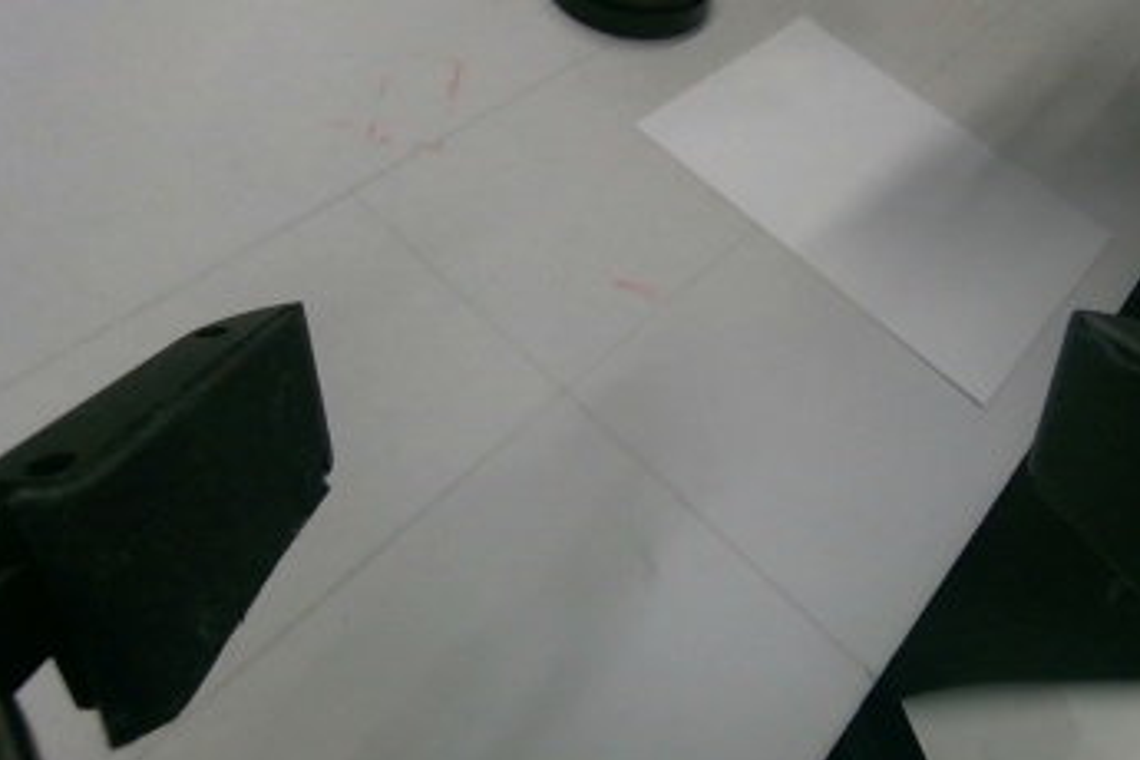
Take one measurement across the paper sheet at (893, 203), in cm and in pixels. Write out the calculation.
Real size ≈ 14.8 cm
Endpoints: (717, 70), (1046, 319)
Apparent size = √((1046 − 717)² + (319 − 70)²) = 413 px
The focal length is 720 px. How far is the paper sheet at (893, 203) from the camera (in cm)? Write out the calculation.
Depth = focal length × real size / apparent size = 720 × 14.8 / 413 = 25.8 cm
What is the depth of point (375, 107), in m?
0.234
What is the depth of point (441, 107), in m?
0.238
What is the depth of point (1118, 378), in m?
0.062
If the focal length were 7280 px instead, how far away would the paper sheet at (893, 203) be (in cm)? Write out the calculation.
Depth = focal length × real size / apparent size = 7280 × 14.8 / 413 = 260.9 cm
